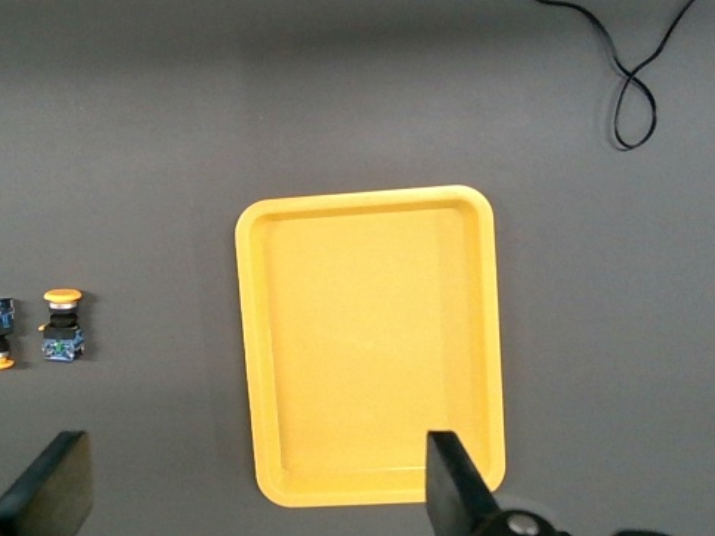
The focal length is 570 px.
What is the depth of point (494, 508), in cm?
11.5
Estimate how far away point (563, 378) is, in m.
0.612
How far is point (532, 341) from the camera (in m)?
0.612
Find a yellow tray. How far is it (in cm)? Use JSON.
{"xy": [371, 288], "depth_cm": 61.9}
